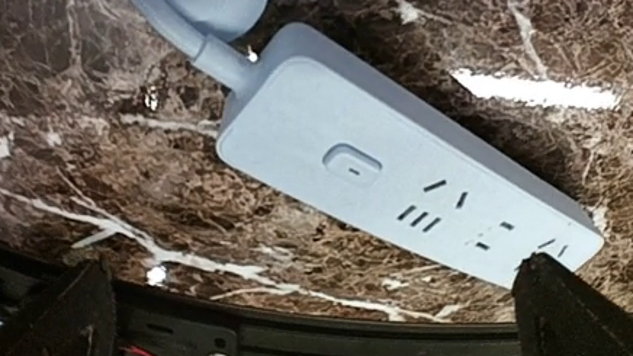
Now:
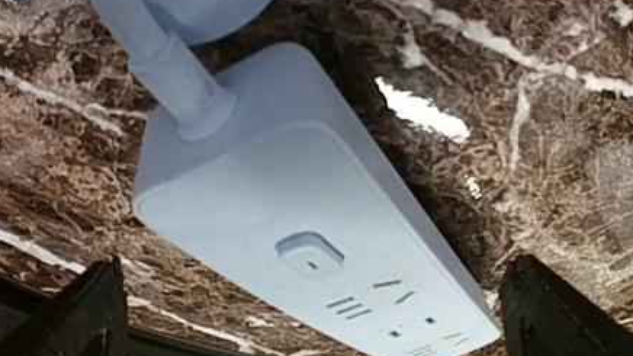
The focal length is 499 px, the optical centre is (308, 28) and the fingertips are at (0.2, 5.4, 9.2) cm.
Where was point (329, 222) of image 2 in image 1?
[348, 131]
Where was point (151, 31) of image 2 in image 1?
[195, 36]
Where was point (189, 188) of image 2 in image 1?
[243, 126]
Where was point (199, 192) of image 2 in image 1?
[250, 128]
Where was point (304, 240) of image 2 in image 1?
[337, 150]
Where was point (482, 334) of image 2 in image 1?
[579, 239]
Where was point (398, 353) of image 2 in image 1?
[502, 271]
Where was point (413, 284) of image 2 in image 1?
[458, 183]
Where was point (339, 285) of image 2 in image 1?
[393, 193]
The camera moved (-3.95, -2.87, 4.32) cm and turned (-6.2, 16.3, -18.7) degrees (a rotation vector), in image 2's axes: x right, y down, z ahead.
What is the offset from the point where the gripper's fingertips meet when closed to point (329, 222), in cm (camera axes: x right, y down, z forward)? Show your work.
In image 1: (348, 131)
Lens distortion: small
With the camera's turn undone = (348, 131) rotated by (6.2, -16.3, 18.7) degrees = (180, 62)
Shift in y = 62 - 222 = -160 px
Pixels from centre = 62 - 28 = 34 px
Depth = (focal length * move down - pixels from centre * move ahead) / shift = (499 * (-2.87) - 34 * 4.32) / (-160) = (-1432.13 - 146.88) / (-160) = -1579.01 / (-160) = 9.9 cm
Right of the camera ~ 0.4 cm
Down from the camera ~ 4.1 cm
From the fingertips = (right, down, depth) - fingertips = (0.4, 4.1, 9.9) - (0.2, 5.4, 9.2) = (0.2, -1.3, 0.7) cm
Would the fingertips close on that exact spot? maybe
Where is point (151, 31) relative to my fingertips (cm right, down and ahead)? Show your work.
In image 1: (195, 36)
Lens distortion: small
With the camera's turn undone = (195, 36) rotated by (6.2, -16.3, 18.7) degrees = (45, -86)
Shift in y = -86 - 31 = -117 px
Pixels from centre = -86 - 28 = -114 px
Depth = (focal length * move down - pixels from centre * move ahead) / shift = (499 * (-2.87) - (-114) * 4.32) / (-117) = (-1432.13 - (-492.48)) / (-117) = -939.65 / (-117) = 8.0 cm
Right of the camera = (x - centre x) * depth / focal length = (151 - 308) * 8.0 / 499 = -2.5 cm
Down from the camera = (y - centre y) * depth / focal length = (31 - 28) * 8.0 / 499 = 0.0 cm
From the fingertips = (right, down, depth) - fingertips = (-2.5, 0.0, 8.0) - (0.2, 5.4, 9.2) = (-2.7, -5.4, -1.2) cm
Would the fingertips close on that exact spot? no
